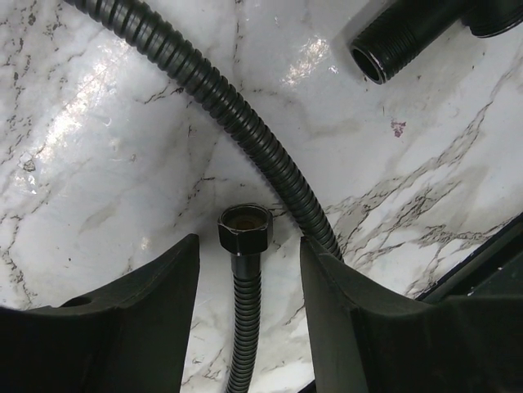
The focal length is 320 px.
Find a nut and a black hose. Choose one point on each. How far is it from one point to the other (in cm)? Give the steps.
Nut: at (243, 224), depth ≈ 14.3 cm
Black hose: at (129, 18), depth ≈ 9.9 cm
Difference across the image ≈ 7.5 cm
Depth difference = 14.3 - 9.9 = 4.4 cm
Straight-line distance = √(difference across the image² + depth difference²) = √(7.5² + 4.4²) = 8.7 cm
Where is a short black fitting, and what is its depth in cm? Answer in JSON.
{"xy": [409, 24], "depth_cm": 10.9}
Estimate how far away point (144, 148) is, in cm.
12.8
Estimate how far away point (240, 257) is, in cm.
14.1
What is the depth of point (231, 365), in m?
0.193
